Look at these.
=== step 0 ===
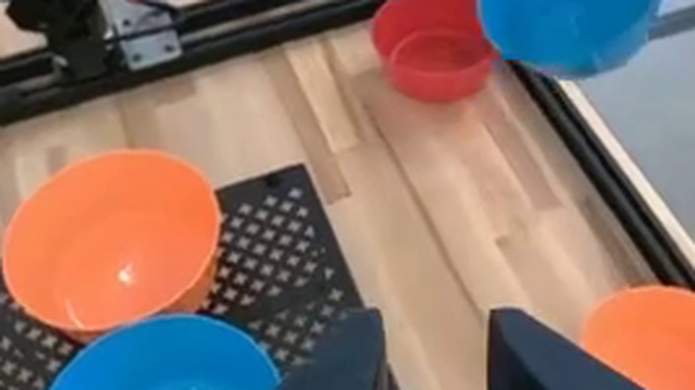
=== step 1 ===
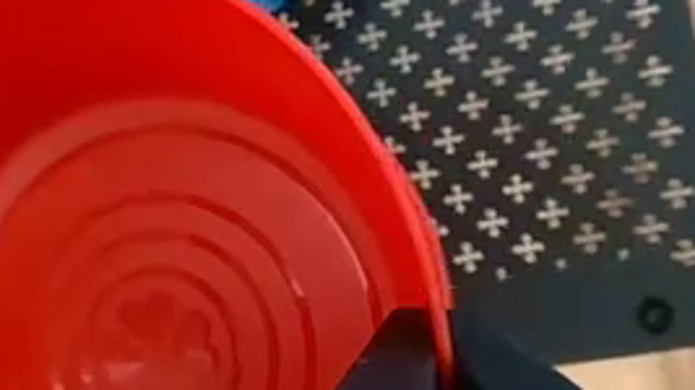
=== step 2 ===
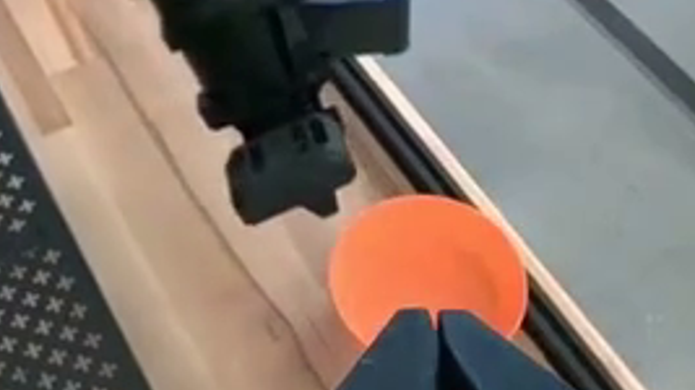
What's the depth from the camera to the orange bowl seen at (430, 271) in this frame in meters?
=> approx. 0.549 m
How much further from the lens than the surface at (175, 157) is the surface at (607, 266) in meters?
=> approx. 0.964 m
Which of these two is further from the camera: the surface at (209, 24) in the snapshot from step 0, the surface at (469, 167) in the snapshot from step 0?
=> the surface at (209, 24) in the snapshot from step 0
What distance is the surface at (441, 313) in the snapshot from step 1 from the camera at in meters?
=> approx. 0.096 m
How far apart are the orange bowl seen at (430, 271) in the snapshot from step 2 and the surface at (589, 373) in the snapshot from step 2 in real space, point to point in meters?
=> approx. 0.117 m
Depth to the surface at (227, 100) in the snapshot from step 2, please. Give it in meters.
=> approx. 0.416 m
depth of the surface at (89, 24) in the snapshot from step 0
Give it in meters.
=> approx. 0.760 m
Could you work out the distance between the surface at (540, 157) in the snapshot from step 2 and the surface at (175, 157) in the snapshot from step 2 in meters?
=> approx. 1.219 m
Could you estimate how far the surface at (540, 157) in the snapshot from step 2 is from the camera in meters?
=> approx. 1.708 m
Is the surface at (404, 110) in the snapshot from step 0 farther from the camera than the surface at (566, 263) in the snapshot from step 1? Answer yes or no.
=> yes
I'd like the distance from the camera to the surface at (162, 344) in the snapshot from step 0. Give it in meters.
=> approx. 0.422 m
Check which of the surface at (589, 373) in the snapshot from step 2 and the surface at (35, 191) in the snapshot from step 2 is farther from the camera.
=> the surface at (589, 373) in the snapshot from step 2
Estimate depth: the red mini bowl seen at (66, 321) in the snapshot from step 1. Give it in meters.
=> approx. 0.159 m
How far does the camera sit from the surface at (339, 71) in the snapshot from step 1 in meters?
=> approx. 0.240 m
